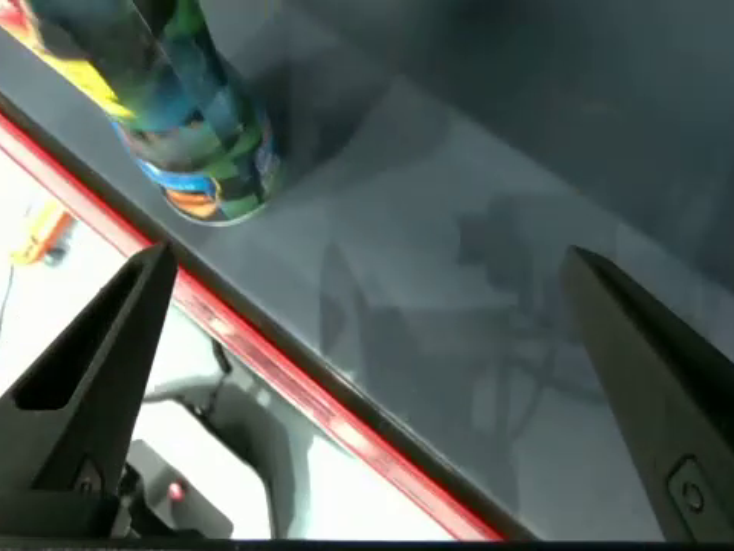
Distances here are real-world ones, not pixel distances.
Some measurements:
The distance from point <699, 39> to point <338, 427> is 28.8 cm.
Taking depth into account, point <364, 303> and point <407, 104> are 11.3 cm apart.
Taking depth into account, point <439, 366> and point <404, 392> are 2.2 cm apart.
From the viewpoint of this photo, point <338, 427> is 24.7 cm away.
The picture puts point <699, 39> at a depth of 28.5 cm.
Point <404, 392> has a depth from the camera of 24.6 cm.
